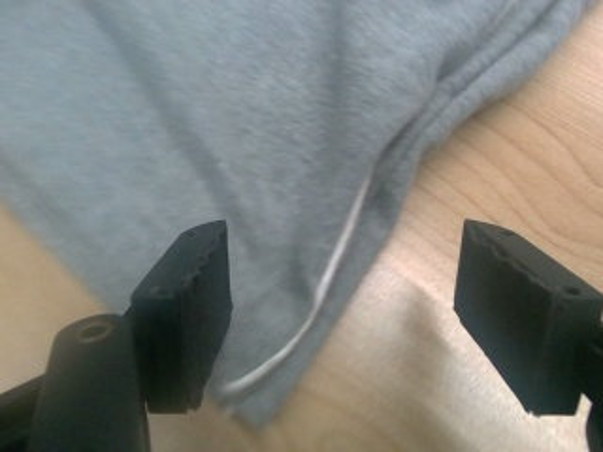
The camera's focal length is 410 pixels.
> closest to cam between the surface at (511, 138) and the surface at (451, 377)? Tell me briefly.
That's the surface at (451, 377).
> closest to cam between the surface at (78, 422) and the surface at (74, 115)? Tell me briefly.
That's the surface at (78, 422).
> closest to cam between the surface at (579, 38) and the surface at (383, 238)? Tell me briefly.
That's the surface at (383, 238).
